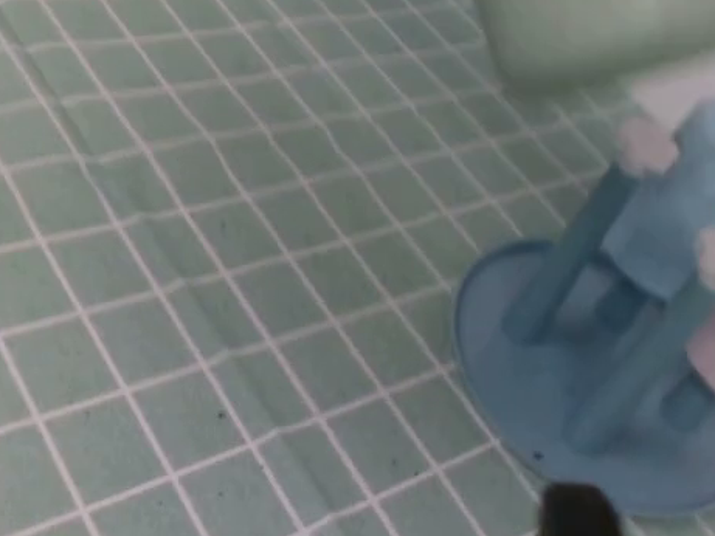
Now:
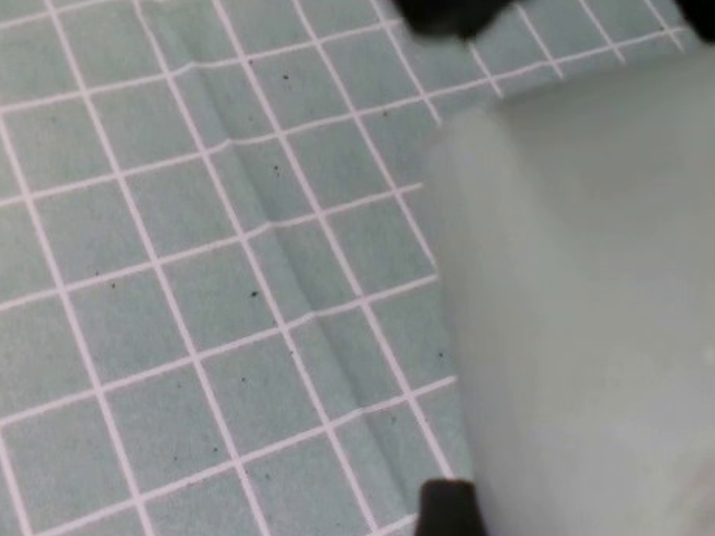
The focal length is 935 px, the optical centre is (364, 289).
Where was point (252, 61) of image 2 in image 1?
[192, 213]
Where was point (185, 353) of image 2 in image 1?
[162, 472]
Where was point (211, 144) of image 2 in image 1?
[165, 283]
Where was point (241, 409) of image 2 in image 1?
[222, 521]
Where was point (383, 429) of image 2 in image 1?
[355, 531]
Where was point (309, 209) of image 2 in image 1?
[261, 337]
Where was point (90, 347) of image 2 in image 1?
[70, 472]
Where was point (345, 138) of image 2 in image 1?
[286, 275]
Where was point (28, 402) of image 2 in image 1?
[14, 527]
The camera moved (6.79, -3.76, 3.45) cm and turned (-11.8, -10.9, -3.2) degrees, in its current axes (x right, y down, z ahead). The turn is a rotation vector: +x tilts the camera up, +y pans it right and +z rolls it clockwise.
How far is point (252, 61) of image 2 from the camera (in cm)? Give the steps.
Same point in image 1: (192, 213)
Lens distortion: small
With the camera's turn undone = (192, 213) rotated by (11.8, 10.9, 3.2) degrees = (379, 11)
Shift in x = 379 − 252 = 127 px
Pixels from centre = 379 − 364 = 15 px
Depth = (focal length × move right − pixels from centre × move ahead) / shift = (935 × 6.79 − 15 × 3.45) / 127 = (6348.65 − 51.75) / 127 = 6296.9 / 127 = 49.6 cm
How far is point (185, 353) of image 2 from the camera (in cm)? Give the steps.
Same point in image 1: (162, 472)
Lens distortion: small
With the camera's turn undone = (162, 472) rotated by (11.8, 10.9, 3.2) degrees = (341, 269)
Shift in x = 341 − 185 = 156 px
Pixels from centre = 341 − 364 = -23 px
Depth = (focal length × move right − pixels from centre × move ahead) / shift = (935 × 6.79 − (-23) × 3.45) / 156 = (6348.65 − (-79.35)) / 156 = 6428 / 156 = 41.2 cm
